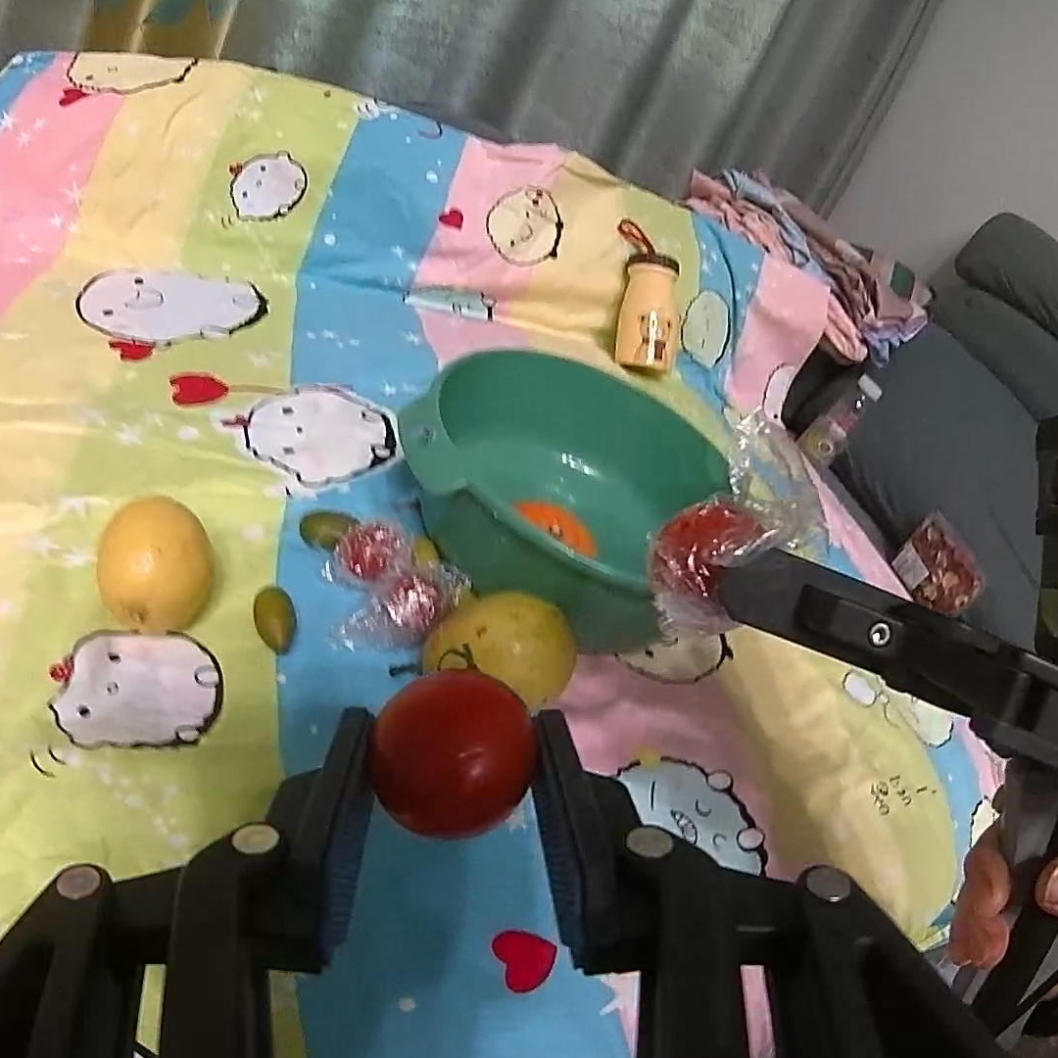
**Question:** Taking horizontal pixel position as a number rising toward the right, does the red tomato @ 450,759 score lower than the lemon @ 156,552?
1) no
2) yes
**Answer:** 1) no

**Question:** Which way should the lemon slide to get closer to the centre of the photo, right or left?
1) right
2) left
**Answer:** 1) right

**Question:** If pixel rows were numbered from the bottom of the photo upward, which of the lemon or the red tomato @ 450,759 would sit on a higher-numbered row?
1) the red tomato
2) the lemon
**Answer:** 2) the lemon

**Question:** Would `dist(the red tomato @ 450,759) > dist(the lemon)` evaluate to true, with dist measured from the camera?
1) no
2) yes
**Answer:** 1) no

